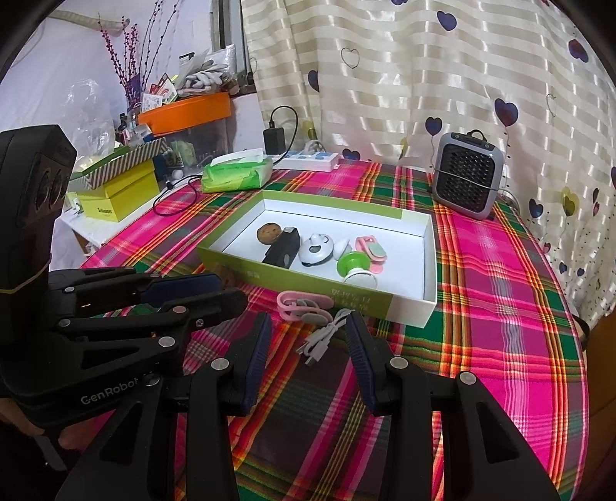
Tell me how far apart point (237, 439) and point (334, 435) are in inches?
2.64

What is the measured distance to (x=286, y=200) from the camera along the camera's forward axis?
13.18 inches

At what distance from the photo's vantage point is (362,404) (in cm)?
14.3

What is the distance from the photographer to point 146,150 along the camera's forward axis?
40.6 cm

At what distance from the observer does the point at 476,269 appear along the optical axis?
235 millimetres

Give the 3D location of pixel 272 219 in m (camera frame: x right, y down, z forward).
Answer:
(-0.049, -0.057, 0.337)

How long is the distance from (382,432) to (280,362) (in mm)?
95

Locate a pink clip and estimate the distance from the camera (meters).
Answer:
[304, 306], 0.202 meters

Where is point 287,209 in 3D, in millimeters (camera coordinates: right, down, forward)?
(-28, -72, 343)

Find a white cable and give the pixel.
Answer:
(319, 341)

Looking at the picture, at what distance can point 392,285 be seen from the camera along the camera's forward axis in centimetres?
22.7

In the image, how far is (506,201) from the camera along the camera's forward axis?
398mm

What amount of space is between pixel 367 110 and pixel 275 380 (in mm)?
544

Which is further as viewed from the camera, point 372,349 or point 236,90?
point 236,90

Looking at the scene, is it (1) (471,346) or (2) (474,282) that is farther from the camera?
(2) (474,282)

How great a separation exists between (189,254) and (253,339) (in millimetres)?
238

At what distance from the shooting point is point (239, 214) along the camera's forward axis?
30.1cm

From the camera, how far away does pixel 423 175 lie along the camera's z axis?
48.3 cm

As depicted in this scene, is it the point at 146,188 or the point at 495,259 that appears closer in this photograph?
the point at 495,259
